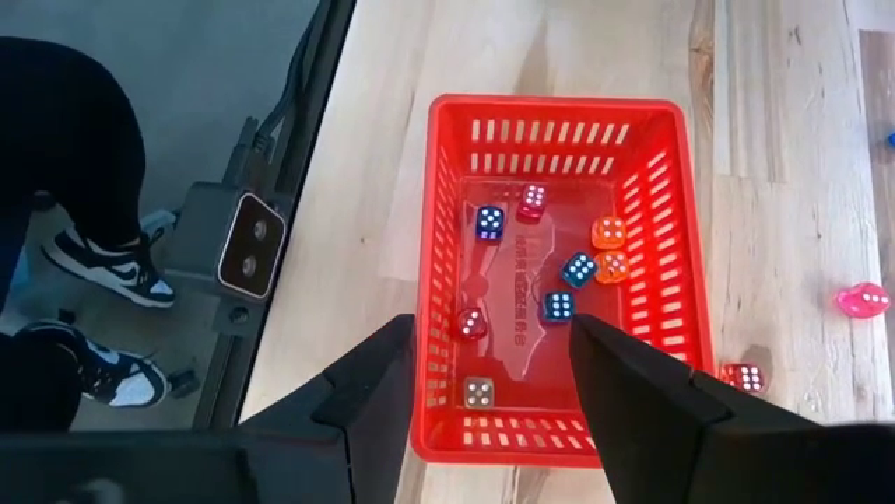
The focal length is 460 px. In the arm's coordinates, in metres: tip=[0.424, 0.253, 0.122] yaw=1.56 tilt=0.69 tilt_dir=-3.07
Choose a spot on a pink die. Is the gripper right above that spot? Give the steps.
Pink die: at (864, 297)
Going straight down, the gripper lands at: (496, 369)
Gap right in the picture ≈ 0.185 m
Gap up in the picture ≈ 0.033 m
Picture right, in the arm's axes = (cos(yaw), sin(yaw)) = (cos(1.56), sin(1.56)) = (0.011, 1.000)
Picture up, in the arm's axes = (-sin(yaw), cos(yaw)) = (-1.000, 0.011)
Move = gap right * picture right + gap up * picture up = 0.185 * (0.011, 1.000) + 0.033 * (-1.000, 0.011) = (-0.031, 0.185) m
Goal = tip + move = (0.424, 0.253) + (-0.031, 0.185) = (0.393, 0.438) m
Length of the move = sqrt((-0.031)^2 + 0.185^2) = 0.188 m
Lined up (within 0.02 m)? 0.188 >= 0.02, so no
